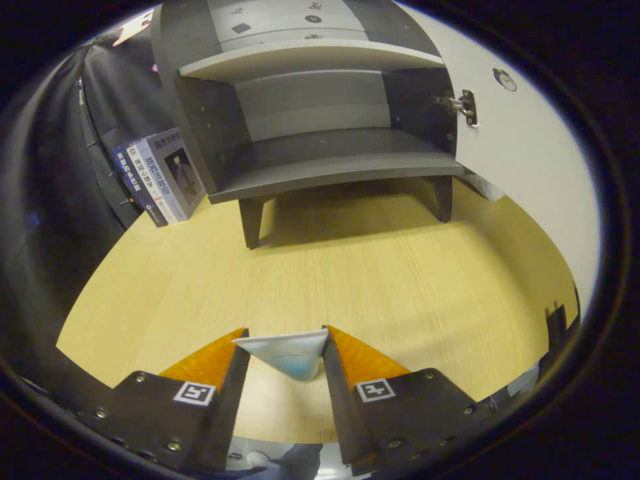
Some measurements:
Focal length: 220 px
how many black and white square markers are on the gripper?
two markers

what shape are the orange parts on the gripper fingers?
they look roughly triangular, like wedges.

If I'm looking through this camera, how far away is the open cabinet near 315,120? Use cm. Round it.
46

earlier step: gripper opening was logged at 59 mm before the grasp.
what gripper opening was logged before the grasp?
the gripper opening was logged at 59 mm.

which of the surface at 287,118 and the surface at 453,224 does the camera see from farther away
surface at 287,118

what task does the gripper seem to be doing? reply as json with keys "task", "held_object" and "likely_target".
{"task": "putting a held item into a cabinet", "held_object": "pale cup-like object", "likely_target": "open cabinet"}

